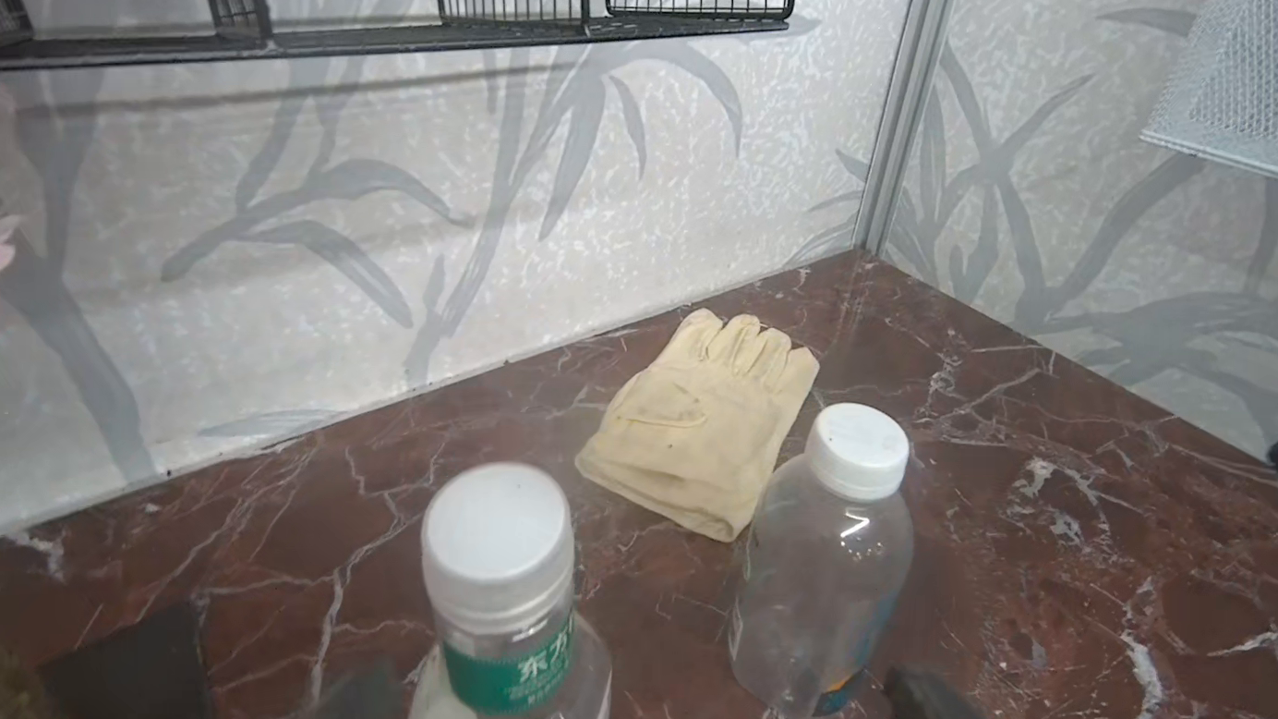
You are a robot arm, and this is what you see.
Query: An arm moving in from the image's right side grabs the first object it reaches horizontally. Which is it, the cream glove or the white cap at pixel (x=495, y=538)?
Result: the cream glove
Query: A crop window is centered on the white cap at pixel (x=495, y=538). To re-center it on the cream glove, which way should it slide, left or right?
Result: right
